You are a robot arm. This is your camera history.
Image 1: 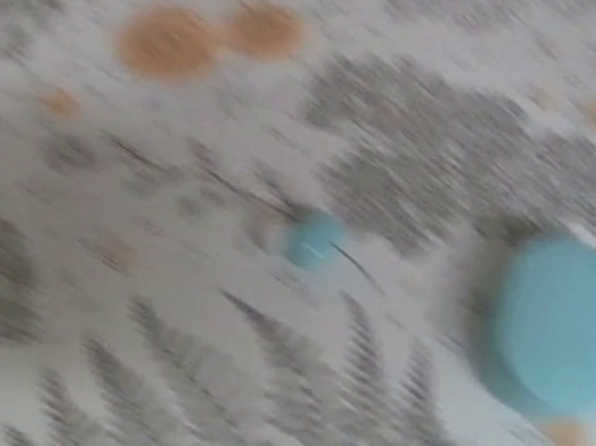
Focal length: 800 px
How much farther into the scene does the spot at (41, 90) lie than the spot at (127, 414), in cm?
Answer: 4.6cm
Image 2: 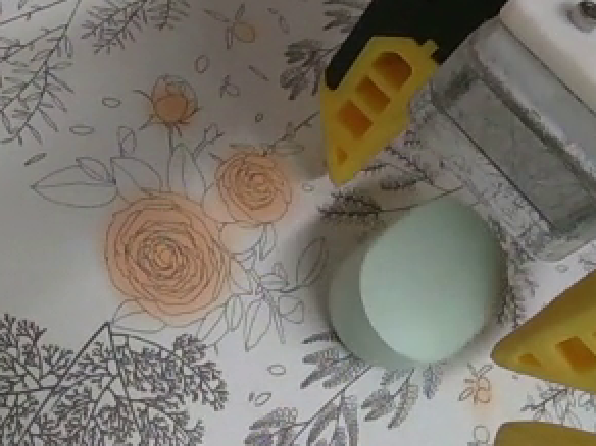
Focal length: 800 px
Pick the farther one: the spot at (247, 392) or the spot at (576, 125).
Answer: the spot at (247, 392)
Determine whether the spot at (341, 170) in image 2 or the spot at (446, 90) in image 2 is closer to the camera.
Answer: the spot at (446, 90) in image 2
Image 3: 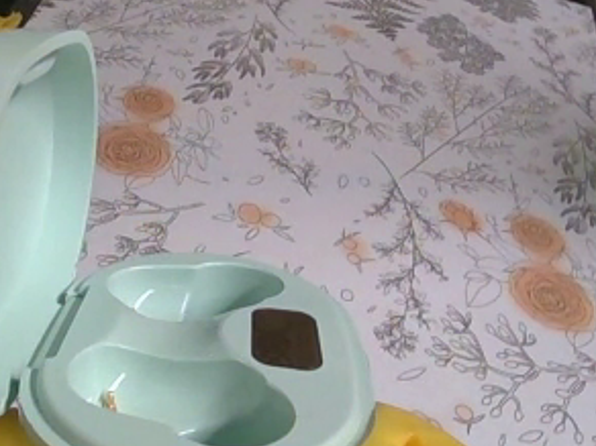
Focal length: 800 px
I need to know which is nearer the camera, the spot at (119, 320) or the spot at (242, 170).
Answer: the spot at (119, 320)
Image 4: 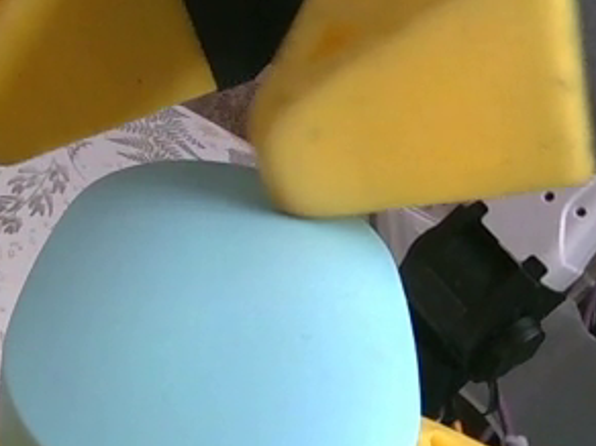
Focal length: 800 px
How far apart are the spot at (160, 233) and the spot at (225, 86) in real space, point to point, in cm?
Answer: 9.8cm
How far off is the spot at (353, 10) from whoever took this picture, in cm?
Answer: 8.7cm
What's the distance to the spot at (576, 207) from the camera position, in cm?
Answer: 46.3cm
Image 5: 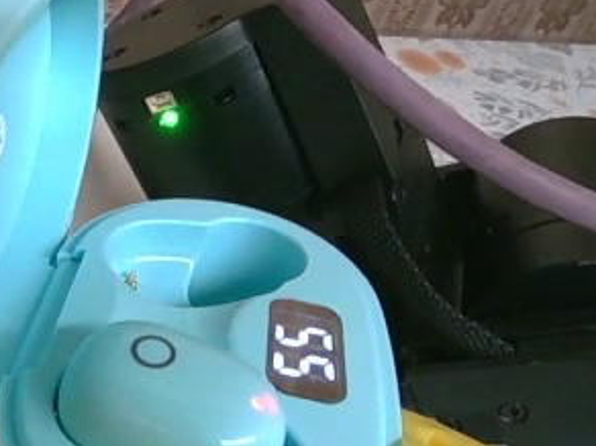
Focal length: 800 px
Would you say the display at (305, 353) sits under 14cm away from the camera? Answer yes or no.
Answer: yes
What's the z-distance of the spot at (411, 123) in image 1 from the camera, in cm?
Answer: 32.1cm
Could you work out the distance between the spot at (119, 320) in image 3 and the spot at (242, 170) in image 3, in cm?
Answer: 28.3cm
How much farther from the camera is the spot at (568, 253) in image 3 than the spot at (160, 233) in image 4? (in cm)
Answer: 32.2cm
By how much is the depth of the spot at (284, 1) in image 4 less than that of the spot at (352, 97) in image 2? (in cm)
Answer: 6.6cm
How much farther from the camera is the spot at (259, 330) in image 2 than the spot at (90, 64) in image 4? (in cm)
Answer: 10.1cm
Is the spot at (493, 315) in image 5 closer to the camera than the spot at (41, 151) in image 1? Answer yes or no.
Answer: yes
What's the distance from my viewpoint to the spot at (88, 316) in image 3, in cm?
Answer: 10.0cm
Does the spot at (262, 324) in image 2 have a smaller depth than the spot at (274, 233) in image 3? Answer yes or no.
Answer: yes
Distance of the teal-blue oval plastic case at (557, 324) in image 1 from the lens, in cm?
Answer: 26.6cm
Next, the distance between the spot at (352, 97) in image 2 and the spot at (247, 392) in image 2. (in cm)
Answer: 9.1cm
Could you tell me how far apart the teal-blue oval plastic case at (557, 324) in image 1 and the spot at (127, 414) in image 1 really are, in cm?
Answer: 13.9cm
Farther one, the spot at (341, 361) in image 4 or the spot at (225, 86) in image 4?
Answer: the spot at (225, 86) in image 4
